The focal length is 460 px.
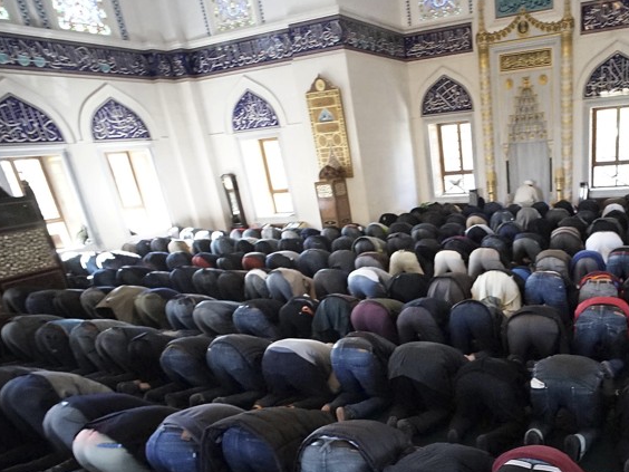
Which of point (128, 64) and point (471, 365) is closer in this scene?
point (471, 365)

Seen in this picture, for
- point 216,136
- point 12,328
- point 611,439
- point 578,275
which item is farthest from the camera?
point 216,136

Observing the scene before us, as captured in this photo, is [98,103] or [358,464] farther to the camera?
[98,103]

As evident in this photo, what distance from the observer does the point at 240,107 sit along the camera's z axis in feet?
38.3

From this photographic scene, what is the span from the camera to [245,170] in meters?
12.0

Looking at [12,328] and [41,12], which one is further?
[41,12]

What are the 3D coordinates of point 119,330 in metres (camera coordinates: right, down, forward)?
(-1.51, 0.89, 4.68)

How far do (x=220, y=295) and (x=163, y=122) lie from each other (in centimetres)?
667

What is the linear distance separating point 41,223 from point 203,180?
456 cm

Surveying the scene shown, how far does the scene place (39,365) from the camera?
18.9ft

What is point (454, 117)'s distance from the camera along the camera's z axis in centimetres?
1063

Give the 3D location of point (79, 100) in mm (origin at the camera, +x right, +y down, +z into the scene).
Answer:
(-3894, -2363, 10978)

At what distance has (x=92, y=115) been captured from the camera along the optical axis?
1112 cm

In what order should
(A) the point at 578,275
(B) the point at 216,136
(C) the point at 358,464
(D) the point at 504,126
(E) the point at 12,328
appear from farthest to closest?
(B) the point at 216,136, (D) the point at 504,126, (E) the point at 12,328, (A) the point at 578,275, (C) the point at 358,464

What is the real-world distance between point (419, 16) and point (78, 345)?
367 inches

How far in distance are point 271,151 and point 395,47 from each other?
3644 mm

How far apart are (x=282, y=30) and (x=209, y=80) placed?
2.28m

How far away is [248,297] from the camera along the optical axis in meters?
6.26

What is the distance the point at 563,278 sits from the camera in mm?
4079

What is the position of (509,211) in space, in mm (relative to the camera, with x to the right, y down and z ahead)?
(3683, -471, 7912)

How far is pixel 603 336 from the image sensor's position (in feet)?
9.37

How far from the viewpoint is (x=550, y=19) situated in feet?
29.4

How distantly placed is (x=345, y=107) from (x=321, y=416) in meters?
7.88
